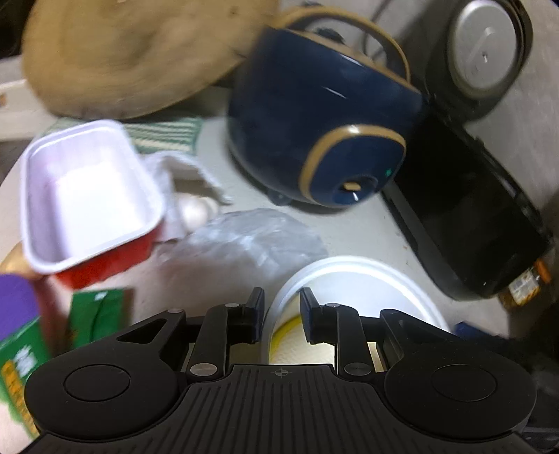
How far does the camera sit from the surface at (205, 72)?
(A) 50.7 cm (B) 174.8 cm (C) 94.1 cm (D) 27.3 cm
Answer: (D) 27.3 cm
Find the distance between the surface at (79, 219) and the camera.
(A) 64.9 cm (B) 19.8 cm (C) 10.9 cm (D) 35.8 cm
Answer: (B) 19.8 cm
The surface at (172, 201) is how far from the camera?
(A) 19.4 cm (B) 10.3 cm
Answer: (A) 19.4 cm
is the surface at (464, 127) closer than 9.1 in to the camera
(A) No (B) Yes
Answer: (A) No
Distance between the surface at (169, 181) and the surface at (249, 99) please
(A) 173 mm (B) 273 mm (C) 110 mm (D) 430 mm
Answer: (C) 110 mm
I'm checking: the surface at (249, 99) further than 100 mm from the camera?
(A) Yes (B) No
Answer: (A) Yes
